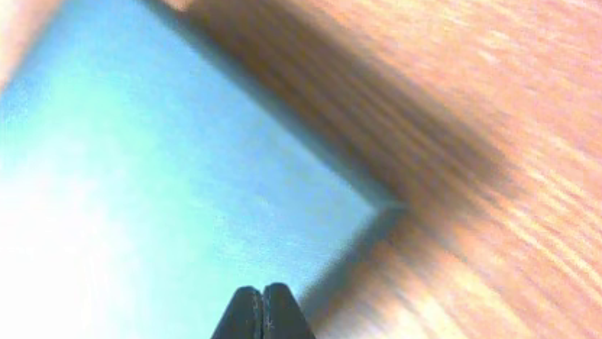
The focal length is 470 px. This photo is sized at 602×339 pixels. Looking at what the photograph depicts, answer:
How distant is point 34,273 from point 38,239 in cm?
1.7

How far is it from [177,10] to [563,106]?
0.240m

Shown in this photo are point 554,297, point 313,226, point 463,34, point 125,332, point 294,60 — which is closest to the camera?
point 313,226

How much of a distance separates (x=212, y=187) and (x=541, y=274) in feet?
0.527

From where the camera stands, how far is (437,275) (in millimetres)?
250

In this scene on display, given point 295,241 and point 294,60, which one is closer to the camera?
point 295,241

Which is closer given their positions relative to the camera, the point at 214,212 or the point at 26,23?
the point at 214,212

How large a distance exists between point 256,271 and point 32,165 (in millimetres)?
141

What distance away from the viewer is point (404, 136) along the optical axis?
0.851 ft

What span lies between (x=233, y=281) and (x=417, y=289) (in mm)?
106

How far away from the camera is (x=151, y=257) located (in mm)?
208

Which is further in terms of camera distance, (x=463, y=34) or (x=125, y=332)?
(x=463, y=34)

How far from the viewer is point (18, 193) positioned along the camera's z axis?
241 mm

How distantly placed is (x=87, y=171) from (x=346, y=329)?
16.1 cm

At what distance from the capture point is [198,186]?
0.666 feet

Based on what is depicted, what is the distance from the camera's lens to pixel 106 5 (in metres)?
0.230

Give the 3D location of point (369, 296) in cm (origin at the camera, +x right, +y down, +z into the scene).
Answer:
(3.6, 6.8, 26.0)

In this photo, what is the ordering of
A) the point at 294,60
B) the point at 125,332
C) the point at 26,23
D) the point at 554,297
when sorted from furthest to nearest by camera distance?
the point at 26,23 → the point at 294,60 → the point at 554,297 → the point at 125,332

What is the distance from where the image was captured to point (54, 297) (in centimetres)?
22.8

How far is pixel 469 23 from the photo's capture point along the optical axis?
0.829ft

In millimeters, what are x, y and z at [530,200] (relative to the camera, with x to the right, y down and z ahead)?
(110, 15, 238)

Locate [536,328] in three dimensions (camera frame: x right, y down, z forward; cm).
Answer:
(10.9, 7.4, 23.4)

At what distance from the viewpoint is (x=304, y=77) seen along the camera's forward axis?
0.281 metres
